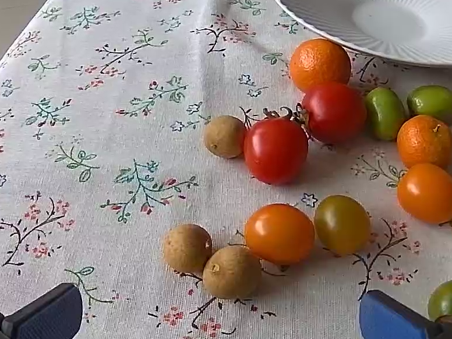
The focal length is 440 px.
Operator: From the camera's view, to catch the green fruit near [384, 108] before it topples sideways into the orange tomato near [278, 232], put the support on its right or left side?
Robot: left
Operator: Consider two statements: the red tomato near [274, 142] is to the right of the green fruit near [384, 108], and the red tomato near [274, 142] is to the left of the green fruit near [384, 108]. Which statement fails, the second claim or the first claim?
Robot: the first claim
